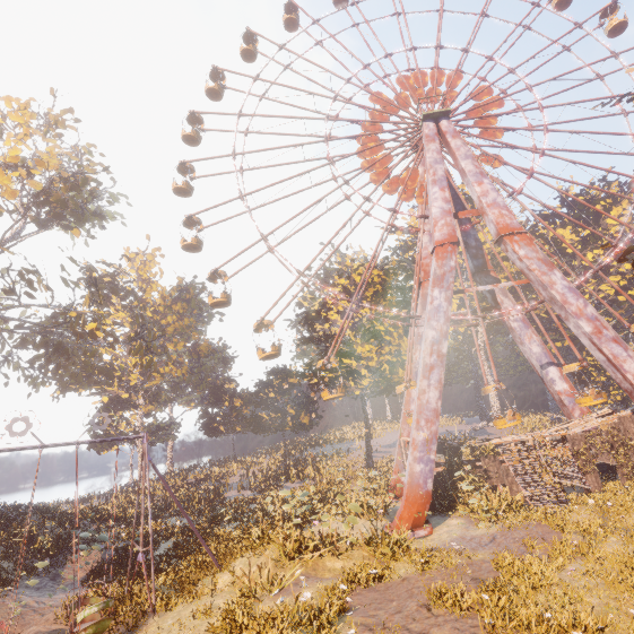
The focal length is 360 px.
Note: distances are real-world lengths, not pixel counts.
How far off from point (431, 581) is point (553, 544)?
5.40 m

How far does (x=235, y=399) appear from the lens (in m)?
55.7

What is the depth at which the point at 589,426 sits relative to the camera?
66.2ft

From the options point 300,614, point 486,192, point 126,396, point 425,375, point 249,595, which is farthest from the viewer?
point 126,396

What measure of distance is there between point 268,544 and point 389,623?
761 cm

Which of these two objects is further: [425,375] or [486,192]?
[486,192]

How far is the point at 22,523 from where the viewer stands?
2158 cm

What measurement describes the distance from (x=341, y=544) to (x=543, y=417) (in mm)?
50151

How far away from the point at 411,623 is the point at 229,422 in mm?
42400

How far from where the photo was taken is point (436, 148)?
26144 mm

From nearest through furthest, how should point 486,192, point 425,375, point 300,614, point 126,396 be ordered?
1. point 300,614
2. point 425,375
3. point 486,192
4. point 126,396

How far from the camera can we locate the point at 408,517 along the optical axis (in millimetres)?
17579

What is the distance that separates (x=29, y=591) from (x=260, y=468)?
26383 mm

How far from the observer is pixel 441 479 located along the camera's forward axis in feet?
66.8

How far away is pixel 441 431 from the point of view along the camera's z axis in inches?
2177

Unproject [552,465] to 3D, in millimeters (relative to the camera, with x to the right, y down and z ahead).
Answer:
(12099, 7573, 18352)

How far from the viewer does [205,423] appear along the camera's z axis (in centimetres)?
5034

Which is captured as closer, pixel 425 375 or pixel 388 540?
pixel 388 540

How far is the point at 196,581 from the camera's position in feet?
53.5

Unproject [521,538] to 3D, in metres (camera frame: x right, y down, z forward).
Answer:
(8.28, 8.91, 14.57)

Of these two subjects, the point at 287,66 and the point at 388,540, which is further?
the point at 287,66

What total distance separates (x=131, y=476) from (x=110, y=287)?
2442cm

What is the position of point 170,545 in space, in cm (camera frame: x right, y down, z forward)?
(-863, 1345, 2224)
